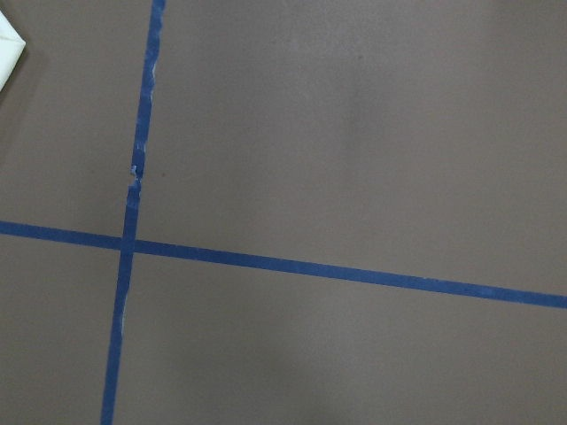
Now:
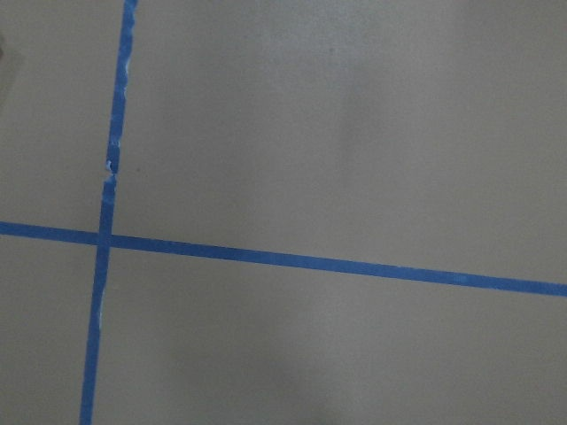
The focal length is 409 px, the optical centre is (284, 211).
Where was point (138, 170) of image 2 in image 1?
[163, 175]
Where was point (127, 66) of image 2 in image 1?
[153, 70]
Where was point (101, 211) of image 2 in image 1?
[125, 215]
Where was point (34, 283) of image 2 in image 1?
[57, 287]
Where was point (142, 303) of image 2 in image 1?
[164, 308]
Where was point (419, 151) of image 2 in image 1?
[446, 161]
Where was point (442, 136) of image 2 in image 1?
[470, 146]
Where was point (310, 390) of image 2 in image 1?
[331, 398]
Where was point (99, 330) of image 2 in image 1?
[121, 335]
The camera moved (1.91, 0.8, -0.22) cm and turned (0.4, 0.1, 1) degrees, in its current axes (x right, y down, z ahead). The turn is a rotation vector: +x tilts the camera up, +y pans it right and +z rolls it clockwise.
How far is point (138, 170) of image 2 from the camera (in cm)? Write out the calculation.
In image 1: (163, 175)
Lens distortion: small
With the camera's turn undone = (163, 175) rotated by (-0.4, -0.1, -1) degrees = (162, 180)
Parallax in x = 162 - 138 = 24 px
Pixels from centre = 162 - 284 = -122 px
Depth = (focal length × move right - pixels from centre × move ahead) / parallax = (409 × 1.91 - (-122) × (-0.22)) / 24 = (781.19 - 26.84) / 24 = 754.35 / 24 = 31.4 cm
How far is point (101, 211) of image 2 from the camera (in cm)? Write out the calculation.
In image 1: (125, 215)
Lens distortion: small
With the camera's turn undone = (125, 215) rotated by (-0.4, -0.1, -1) degrees = (124, 221)
Parallax in x = 124 - 101 = 23 px
Pixels from centre = 124 - 284 = -160 px
Depth = (focal length × move right - pixels from centre × move ahead) / parallax = (409 × 1.91 - (-160) × (-0.22)) / 23 = (781.19 - 35.2) / 23 = 745.99 / 23 = 32.4 cm
